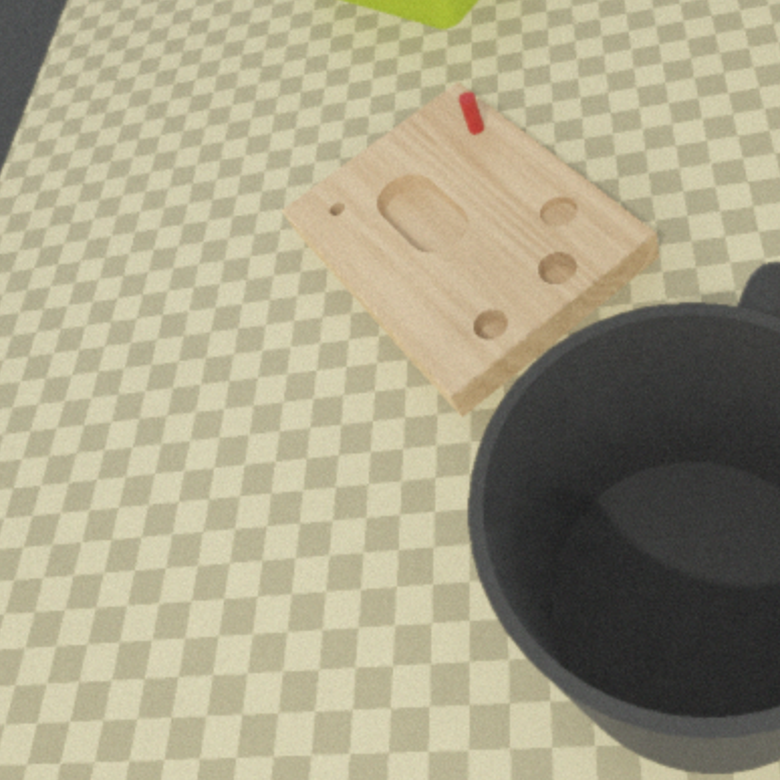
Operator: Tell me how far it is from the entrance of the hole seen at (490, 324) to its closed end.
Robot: ~0.007 m.
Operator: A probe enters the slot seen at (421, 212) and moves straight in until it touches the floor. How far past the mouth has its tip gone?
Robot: ~0.007 m.
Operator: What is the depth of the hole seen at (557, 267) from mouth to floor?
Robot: ~0.007 m.
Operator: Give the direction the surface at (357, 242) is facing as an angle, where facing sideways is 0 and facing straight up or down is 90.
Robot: ~90 deg.
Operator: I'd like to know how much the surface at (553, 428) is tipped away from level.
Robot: ~89 deg.
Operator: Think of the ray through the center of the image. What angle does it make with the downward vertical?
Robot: ~34 deg.
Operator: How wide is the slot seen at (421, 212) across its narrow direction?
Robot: ~0.020 m.
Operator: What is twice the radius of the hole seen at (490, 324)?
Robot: ~0.010 m.
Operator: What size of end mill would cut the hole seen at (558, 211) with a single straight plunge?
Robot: ~0.011 m.
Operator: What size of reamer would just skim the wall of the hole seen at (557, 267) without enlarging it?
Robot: ~0.011 m.
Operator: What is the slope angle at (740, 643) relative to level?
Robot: ~0 deg.
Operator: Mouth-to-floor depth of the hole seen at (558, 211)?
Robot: ~0.003 m.
